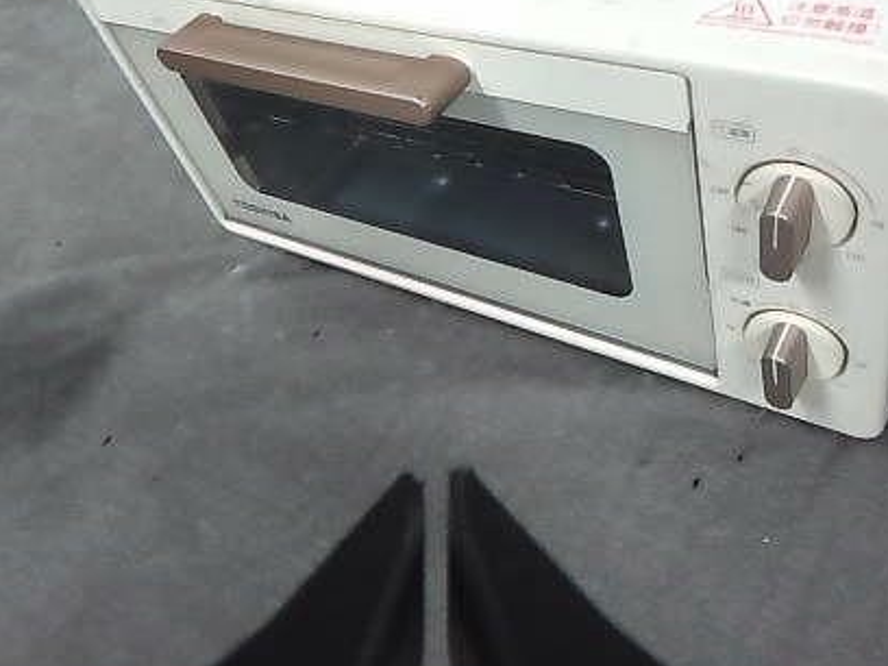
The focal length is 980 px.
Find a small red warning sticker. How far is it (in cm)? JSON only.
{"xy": [758, 11], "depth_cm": 29.1}
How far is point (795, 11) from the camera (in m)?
0.287
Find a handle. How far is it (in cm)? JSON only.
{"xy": [401, 88], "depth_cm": 33.6}
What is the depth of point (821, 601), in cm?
37.3
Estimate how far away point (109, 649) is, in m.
0.441
